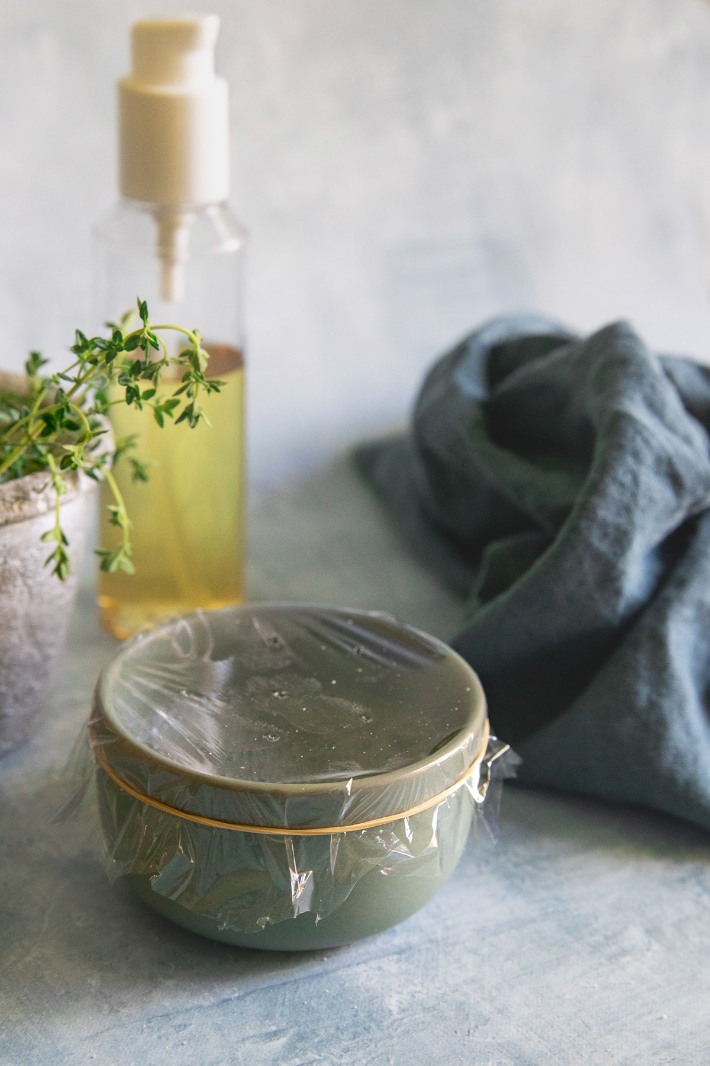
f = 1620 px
Question: Any idea how wide the pump bottle at column 187, row 292 is? I need it in inches.
Answer: The estimated width of the pump bottle at column 187, row 292 is 1.8 inches.

Question: Could you tell me the width of the clear plastic cling film at column 286, row 758? I need it in inches.
Answer: The breadth of the clear plastic cling film at column 286, row 758 is about 4.3 inches.

Question: Measure the width of the bottle nozzle at column 174, row 132 from the image. I need it in inches.
Answer: The breadth of the bottle nozzle at column 174, row 132 is about 1.3 inches.

